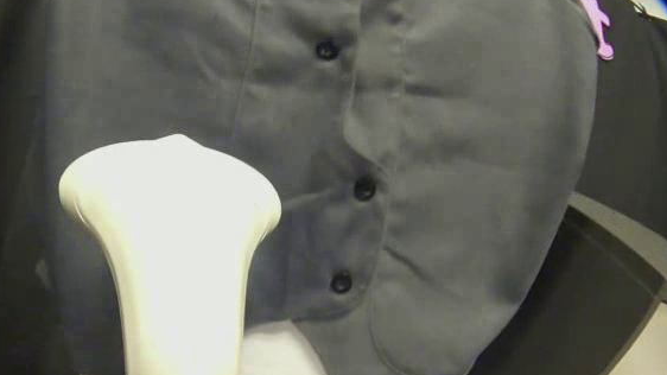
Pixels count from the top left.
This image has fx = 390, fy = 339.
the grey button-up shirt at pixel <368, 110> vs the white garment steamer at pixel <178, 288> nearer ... the white garment steamer
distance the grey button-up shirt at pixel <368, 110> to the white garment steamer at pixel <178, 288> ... 20.4 centimeters
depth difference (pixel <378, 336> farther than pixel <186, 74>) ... 5.1 centimeters
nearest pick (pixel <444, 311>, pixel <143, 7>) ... pixel <143, 7>
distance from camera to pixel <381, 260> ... 28.8 centimeters
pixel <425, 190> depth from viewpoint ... 28.7 centimeters
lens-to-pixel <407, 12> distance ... 26.2 centimeters
